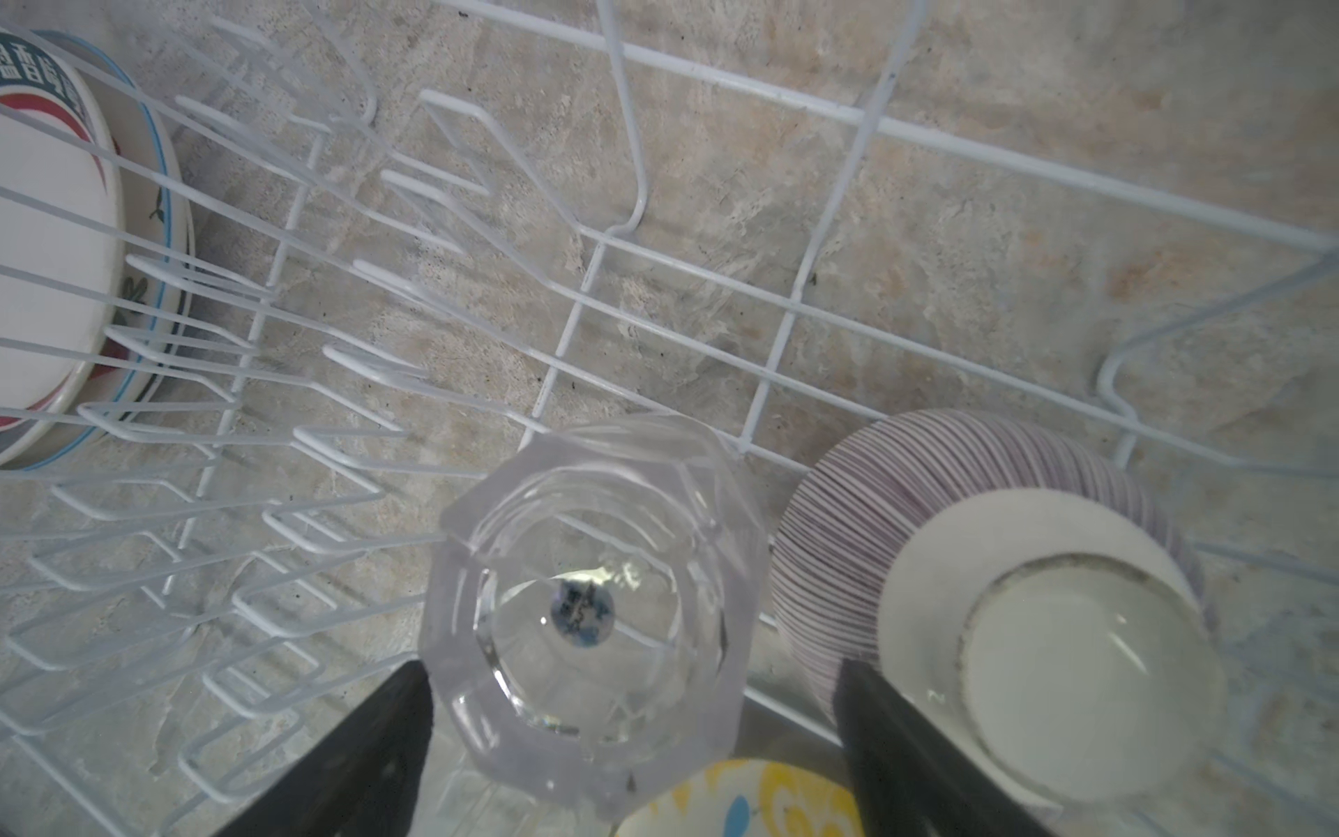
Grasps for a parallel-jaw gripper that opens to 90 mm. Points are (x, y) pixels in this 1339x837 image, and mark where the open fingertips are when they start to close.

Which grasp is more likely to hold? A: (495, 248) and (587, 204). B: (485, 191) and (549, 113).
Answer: B

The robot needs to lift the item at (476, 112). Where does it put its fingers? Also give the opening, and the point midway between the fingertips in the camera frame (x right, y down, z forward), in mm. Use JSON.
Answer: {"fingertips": [[499, 179], [538, 133]], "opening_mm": 27, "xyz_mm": [-53, -114, 218]}

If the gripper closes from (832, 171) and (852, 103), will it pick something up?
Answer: No

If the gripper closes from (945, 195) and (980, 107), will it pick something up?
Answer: Yes

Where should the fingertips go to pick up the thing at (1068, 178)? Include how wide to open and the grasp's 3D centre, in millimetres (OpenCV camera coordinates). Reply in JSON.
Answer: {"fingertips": [[964, 194], [988, 116]], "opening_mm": 29, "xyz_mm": [131, -94, 179]}

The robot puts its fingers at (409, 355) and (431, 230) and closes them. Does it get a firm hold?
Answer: No

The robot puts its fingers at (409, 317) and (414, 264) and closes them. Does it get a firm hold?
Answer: Yes

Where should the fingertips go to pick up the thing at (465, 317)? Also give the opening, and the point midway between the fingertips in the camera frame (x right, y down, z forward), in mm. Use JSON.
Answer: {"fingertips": [[413, 324], [434, 270]], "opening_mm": 26, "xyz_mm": [-98, -53, 221]}

